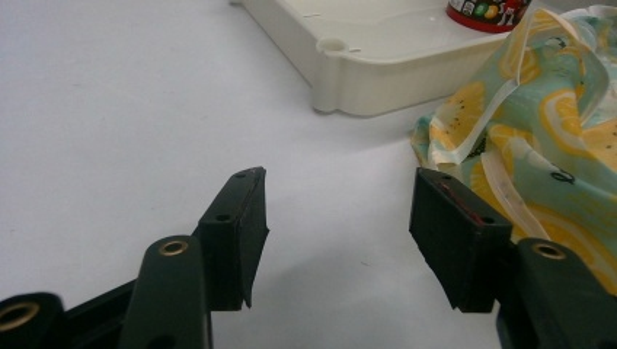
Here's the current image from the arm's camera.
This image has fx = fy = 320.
How far into the scene is the point at (x=528, y=44), counting from the camera?
Answer:
11.1cm
What distance separates the point at (x=213, y=185) from the point at (x=528, y=44)?
Answer:
13.6cm
From where this photo was taken, how far away is the point at (x=213, y=185)?
Answer:
14.4cm
I'm wondering how far the point at (x=437, y=42) is from the point at (x=358, y=185).
Answer:
17.3cm
does the camera sit more than 9cm from the point at (x=358, y=185)
Answer:
yes
Say how far the point at (x=389, y=18) is from the point at (x=374, y=73).
Answer:
15.5cm
The point at (x=437, y=42) is how far from the camera?
Answer:
25.5cm
Relative to the camera, is the point at (x=290, y=221) nearer than the point at (x=389, y=18)?
Answer:
yes
